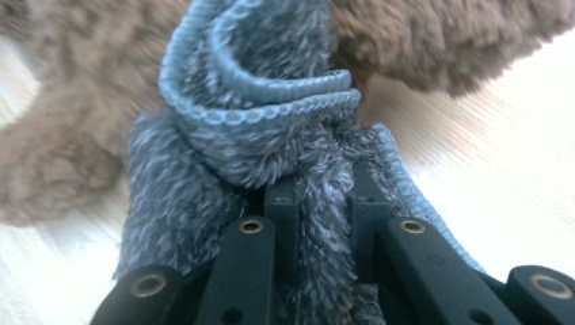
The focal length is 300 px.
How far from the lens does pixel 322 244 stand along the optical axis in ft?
0.257

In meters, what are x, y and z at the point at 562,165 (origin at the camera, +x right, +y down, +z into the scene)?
(0.138, 0.002, 0.147)

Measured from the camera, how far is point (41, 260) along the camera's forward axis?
0.160m

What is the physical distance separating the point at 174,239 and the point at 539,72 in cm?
20.3

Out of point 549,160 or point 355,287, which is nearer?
point 355,287

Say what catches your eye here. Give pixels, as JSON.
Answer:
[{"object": "grey fleece cloth", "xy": [271, 136]}]

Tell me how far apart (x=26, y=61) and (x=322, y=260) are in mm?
251

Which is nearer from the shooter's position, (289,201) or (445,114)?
(289,201)

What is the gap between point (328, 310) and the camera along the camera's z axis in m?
0.074

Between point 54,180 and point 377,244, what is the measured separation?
0.534ft

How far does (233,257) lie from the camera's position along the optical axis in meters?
0.061

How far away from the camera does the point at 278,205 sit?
0.252 ft

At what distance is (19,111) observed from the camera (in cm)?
19.3

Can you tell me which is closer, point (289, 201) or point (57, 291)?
point (289, 201)

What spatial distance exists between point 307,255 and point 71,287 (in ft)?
0.482

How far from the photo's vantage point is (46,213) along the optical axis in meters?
0.158

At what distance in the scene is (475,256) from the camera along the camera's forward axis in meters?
0.138

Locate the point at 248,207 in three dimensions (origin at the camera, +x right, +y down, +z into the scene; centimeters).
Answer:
(-1.2, 1.4, 9.1)
